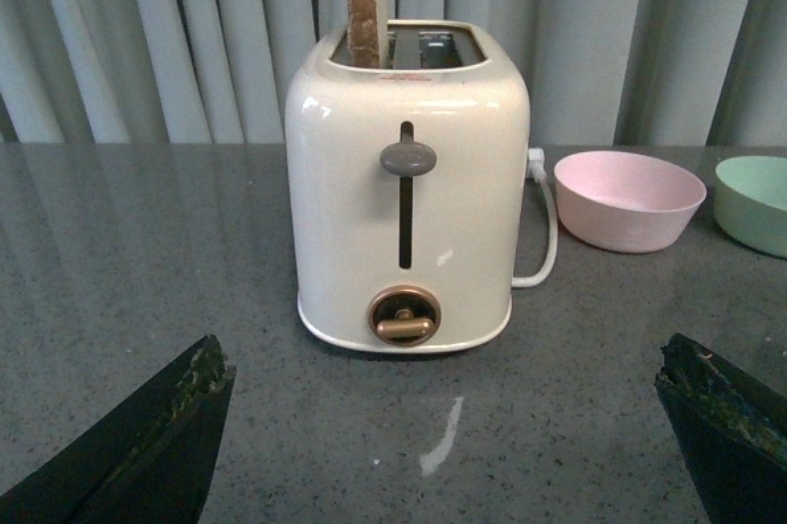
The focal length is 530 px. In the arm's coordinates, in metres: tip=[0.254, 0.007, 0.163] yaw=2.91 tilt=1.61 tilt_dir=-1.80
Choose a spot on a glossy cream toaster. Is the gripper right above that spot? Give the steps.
Glossy cream toaster: at (408, 189)
Where the gripper would land: below the image
Gap right in the image ≈ 0.002 m
Gap up in the image ≈ 0.140 m
Image right, in the arm's axes = (cos(yaw), sin(yaw)) = (cos(2.91), sin(2.91)) = (-0.973, 0.230)
Image up, in the arm's axes = (-sin(yaw), cos(yaw)) = (-0.230, -0.973)
Move = gap right × image right + gap up × image up = 0.002 × (-0.973, 0.230) + 0.140 × (-0.230, -0.973) = (-0.034, -0.136) m
New position = tip + move = (0.254, 0.007) + (-0.034, -0.136) = (0.220, -0.129) m
Length of the move = √((-0.034)² + (-0.136)²) = 0.140 m
Lined up (within 0.02 m)? 0.140 ≥ 0.02, so no
